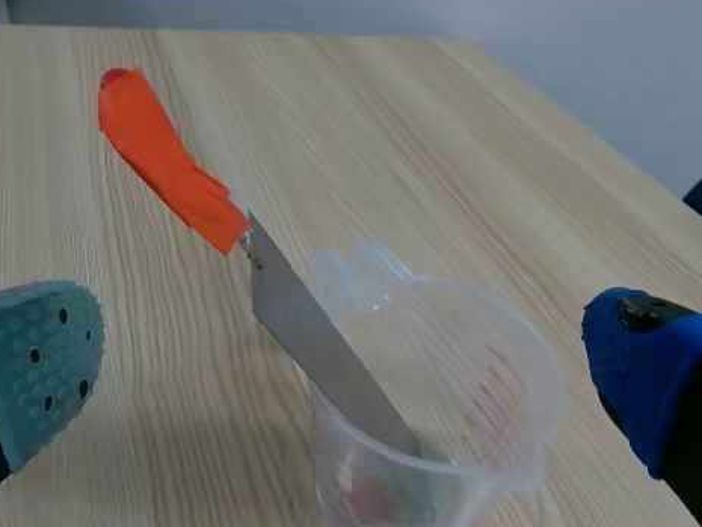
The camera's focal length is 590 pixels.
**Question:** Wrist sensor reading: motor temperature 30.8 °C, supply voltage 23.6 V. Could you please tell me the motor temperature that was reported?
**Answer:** The reported motor temperature is 30.8 °C.

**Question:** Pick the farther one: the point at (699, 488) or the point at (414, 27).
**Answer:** the point at (414, 27)

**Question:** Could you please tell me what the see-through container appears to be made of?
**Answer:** Clear plastic

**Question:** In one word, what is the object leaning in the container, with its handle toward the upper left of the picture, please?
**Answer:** Knife

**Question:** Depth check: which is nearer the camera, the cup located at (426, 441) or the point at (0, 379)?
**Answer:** the point at (0, 379)

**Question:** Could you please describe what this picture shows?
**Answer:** A knife with an orange-wrapped handle rests in a clear plastic measuring jug on a light wood-grain table, with a teal gripper finger at the left and a blue one at the right.

